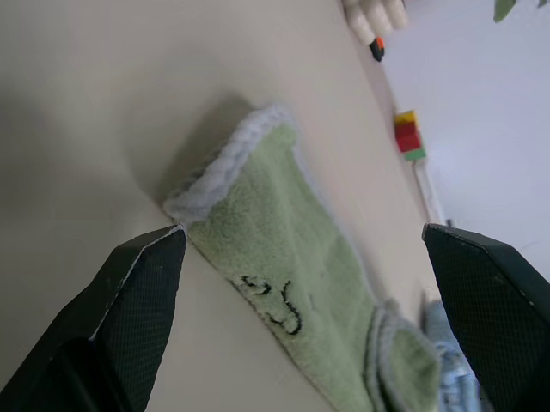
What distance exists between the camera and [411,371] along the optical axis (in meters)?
0.284

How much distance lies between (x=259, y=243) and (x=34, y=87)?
94 mm

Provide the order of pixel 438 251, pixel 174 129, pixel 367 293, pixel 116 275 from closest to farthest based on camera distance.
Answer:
pixel 116 275
pixel 438 251
pixel 174 129
pixel 367 293

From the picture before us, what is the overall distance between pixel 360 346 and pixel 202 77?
7.95 inches

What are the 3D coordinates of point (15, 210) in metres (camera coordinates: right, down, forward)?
(-0.062, 0.001, 0.080)

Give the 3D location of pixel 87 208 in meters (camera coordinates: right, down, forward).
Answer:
(-0.053, 0.000, 0.095)

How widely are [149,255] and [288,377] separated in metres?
0.119

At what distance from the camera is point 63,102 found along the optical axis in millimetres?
95

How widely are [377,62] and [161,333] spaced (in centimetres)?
68.5

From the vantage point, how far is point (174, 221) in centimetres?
12.3

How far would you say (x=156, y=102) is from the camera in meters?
0.122

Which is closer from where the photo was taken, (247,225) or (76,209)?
(76,209)

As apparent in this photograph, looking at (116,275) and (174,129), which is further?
(174,129)

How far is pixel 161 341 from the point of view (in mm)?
79

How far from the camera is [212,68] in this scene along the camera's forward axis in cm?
15.6

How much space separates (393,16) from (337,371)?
50.2 centimetres

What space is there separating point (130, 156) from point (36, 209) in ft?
0.111

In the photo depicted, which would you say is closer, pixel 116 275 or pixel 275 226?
pixel 116 275

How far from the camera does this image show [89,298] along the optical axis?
0.061 m

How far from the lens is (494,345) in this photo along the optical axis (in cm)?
6.9

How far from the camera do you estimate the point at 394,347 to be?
0.271m

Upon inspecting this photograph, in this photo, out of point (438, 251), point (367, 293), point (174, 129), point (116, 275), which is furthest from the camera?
point (367, 293)

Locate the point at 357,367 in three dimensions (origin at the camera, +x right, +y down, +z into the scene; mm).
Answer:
(57, 110, 227)
